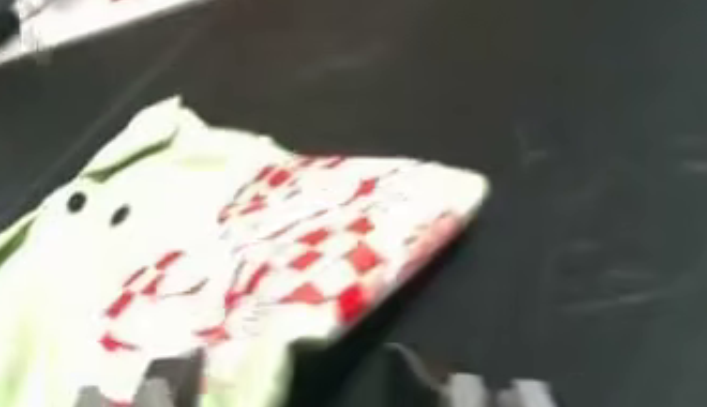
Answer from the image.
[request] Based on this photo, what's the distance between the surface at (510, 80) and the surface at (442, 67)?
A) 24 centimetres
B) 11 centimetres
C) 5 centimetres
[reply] C
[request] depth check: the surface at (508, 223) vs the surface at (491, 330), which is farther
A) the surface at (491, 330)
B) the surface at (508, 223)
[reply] B
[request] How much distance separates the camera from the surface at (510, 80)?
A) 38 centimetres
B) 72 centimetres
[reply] A
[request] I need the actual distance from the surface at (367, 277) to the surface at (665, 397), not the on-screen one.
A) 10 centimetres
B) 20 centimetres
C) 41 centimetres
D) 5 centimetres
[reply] A
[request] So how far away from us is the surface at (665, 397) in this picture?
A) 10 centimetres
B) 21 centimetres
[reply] B
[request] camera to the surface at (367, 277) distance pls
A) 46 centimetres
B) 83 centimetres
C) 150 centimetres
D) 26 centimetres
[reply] D
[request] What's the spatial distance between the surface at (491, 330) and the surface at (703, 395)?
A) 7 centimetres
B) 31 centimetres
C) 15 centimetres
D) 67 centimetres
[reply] A
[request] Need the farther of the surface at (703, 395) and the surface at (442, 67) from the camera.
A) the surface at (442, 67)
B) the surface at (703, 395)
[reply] A
